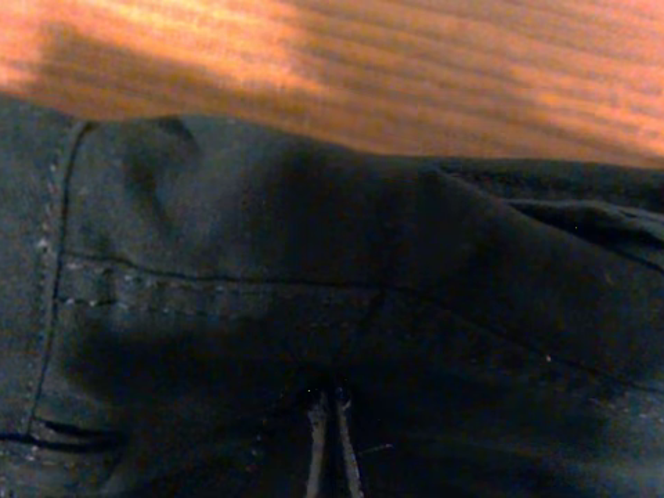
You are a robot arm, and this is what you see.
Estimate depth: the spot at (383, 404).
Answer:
roughly 4.3 in
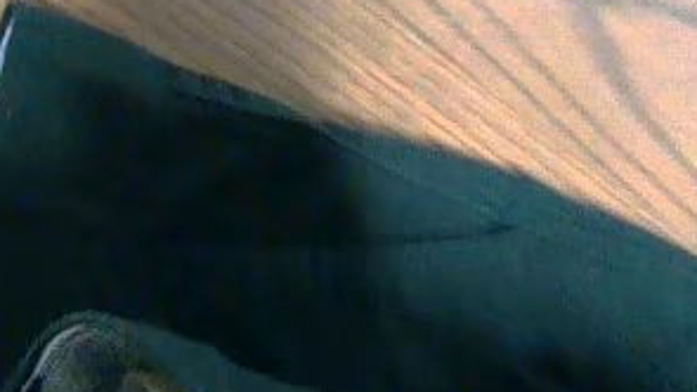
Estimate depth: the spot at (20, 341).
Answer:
roughly 7.1 in
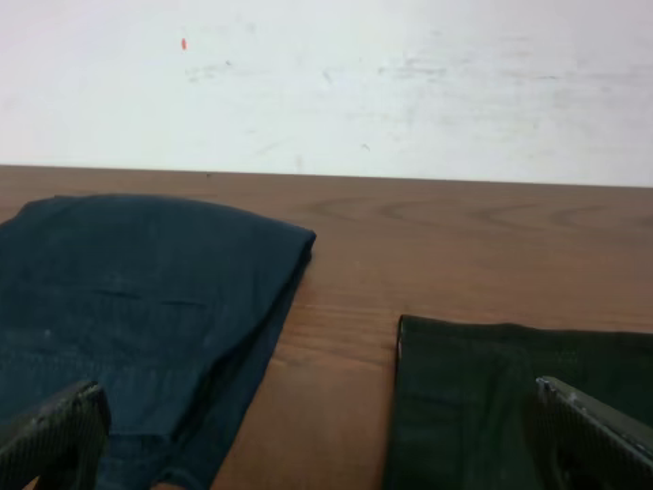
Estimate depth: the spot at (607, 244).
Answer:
roughly 18.7 in
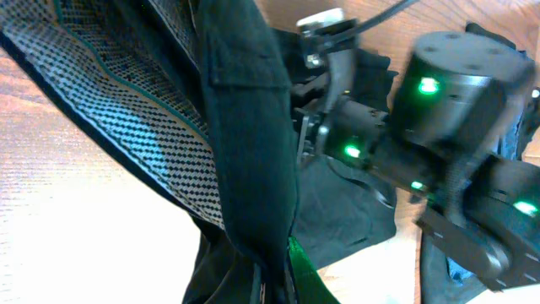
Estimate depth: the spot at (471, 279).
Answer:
roughly 24.9 in
